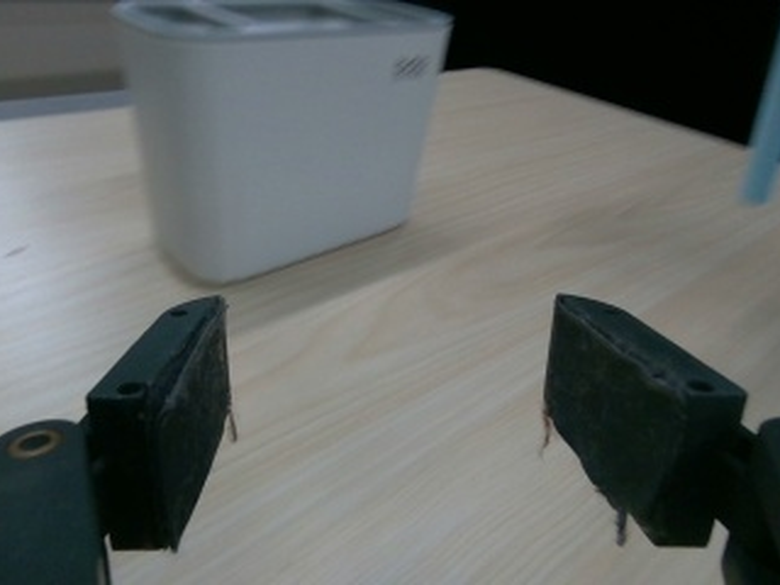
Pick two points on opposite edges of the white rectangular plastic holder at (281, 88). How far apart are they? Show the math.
Physical size ≈ 14.0 cm
Edges: (140, 143), (423, 136)
Size in pixels = √((423 - 140)² + (143 - 136)²) = 283 px
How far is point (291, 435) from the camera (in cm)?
18.7
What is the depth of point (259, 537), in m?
0.155
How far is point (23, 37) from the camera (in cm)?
130.1
